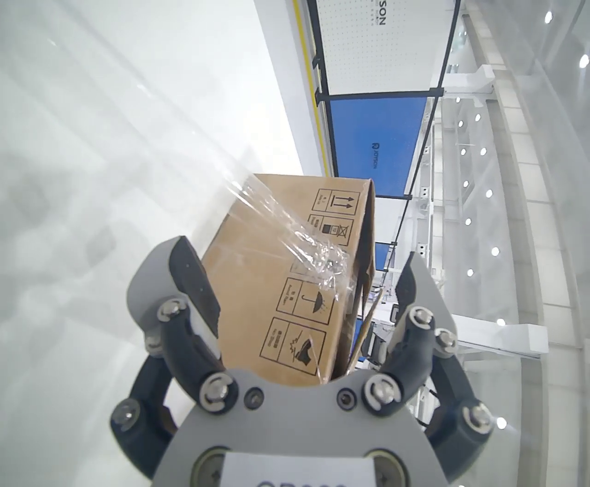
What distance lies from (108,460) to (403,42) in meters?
2.482

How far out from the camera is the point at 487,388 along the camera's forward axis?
4.546 m

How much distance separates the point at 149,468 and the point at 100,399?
0.567 feet

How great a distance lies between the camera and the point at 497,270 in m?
4.768

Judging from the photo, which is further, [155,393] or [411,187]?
[411,187]

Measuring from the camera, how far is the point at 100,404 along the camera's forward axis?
0.530 feet

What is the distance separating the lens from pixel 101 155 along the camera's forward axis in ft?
0.466

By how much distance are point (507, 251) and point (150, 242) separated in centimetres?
642.3

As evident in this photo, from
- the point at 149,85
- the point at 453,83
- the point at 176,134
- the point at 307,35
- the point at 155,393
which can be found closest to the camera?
the point at 155,393

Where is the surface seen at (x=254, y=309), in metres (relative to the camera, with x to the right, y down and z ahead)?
(-0.041, 0.060, 0.199)

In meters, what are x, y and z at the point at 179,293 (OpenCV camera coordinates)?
(-0.045, 0.018, 0.080)

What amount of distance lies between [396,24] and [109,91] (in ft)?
7.385

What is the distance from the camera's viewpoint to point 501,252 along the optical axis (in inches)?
186.27

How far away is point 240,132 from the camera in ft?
0.892

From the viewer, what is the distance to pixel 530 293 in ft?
13.126

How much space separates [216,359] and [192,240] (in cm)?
18.5

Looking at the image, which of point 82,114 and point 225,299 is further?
point 225,299

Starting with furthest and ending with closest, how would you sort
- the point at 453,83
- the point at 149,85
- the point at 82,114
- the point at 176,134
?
the point at 453,83, the point at 176,134, the point at 149,85, the point at 82,114

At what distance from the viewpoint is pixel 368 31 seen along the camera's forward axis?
162.8 cm

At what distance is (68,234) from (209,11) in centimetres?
23.3

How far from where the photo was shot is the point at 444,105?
20.266 feet

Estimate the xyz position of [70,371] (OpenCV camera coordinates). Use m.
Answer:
(-0.161, 0.090, 0.141)

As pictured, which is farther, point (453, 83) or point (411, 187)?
point (453, 83)
